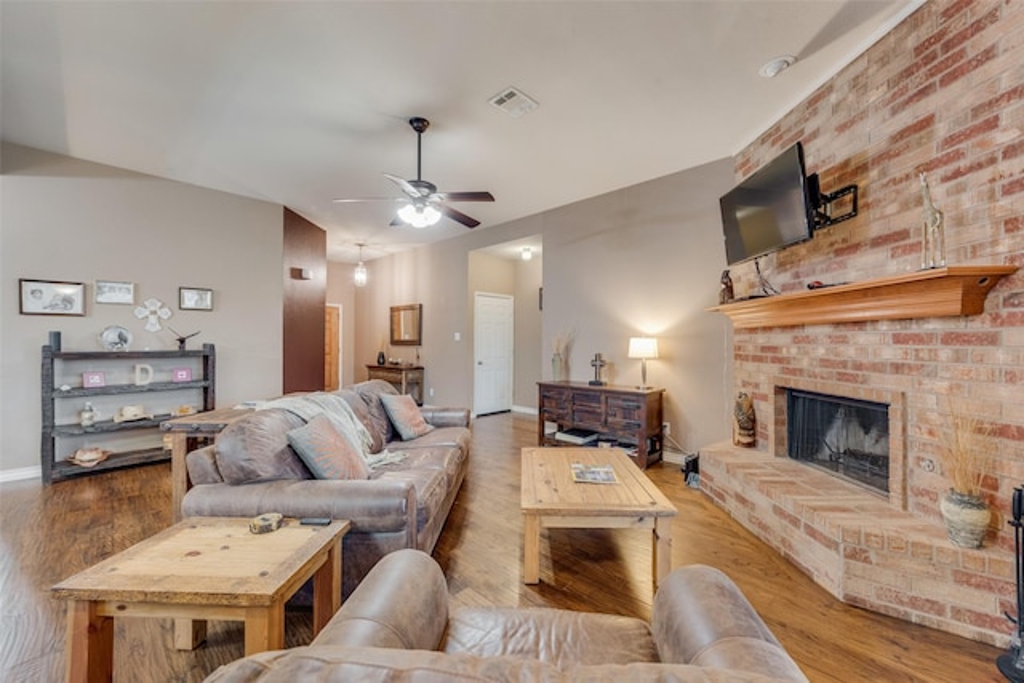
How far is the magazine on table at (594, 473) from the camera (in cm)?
231.9
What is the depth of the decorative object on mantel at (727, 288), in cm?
340.0
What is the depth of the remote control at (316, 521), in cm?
160.6
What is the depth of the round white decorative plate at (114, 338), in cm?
395.0
